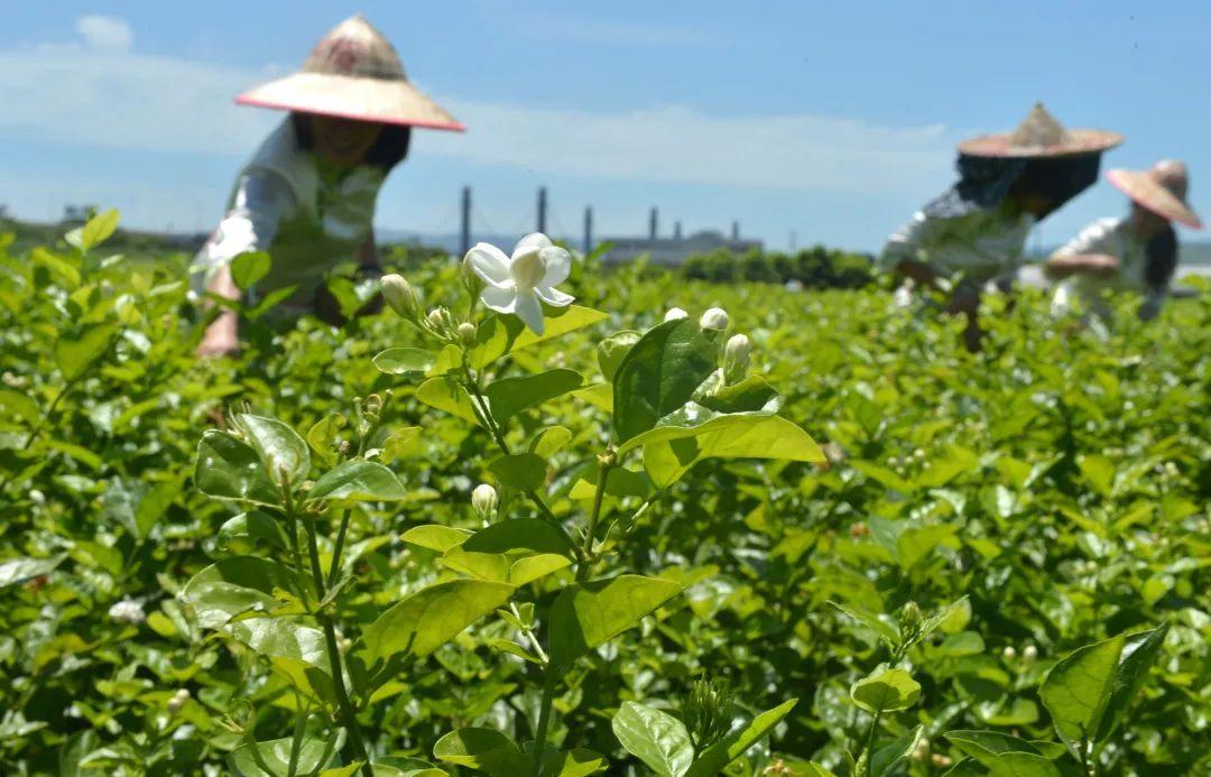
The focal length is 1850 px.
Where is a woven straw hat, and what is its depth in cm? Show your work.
Location: (353, 84)
Edges: (236, 98), (463, 127)
Span in pixels = √((463 − 236)² + (127 − 98)²) = 229 px
True span ≈ 41.5 cm
Distance from the camera = focal length × true span / span in pixels = 1850 × 41.5 / 229 = 335.3 cm
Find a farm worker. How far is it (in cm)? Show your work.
Location: (316, 173)
Edges: (222, 352), (387, 40)
Span in pixels = √((387 − 222)² + (352 − 40)²) = 353 px
True span ≈ 63.9 cm
Distance from the camera = focal length × true span / span in pixels = 1850 × 63.9 / 353 = 334.9 cm
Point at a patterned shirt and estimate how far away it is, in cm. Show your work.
Location: (293, 218)
Edges: (192, 278), (380, 169)
Span in pixels = √((380 − 192)² + (278 − 169)²) = 217 px
True span ≈ 39.2 cm
Distance from the camera = focal length × true span / span in pixels = 1850 × 39.2 / 217 = 334.2 cm
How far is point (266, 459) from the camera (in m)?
1.60
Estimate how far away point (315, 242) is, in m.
3.41
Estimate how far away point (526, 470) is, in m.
1.66
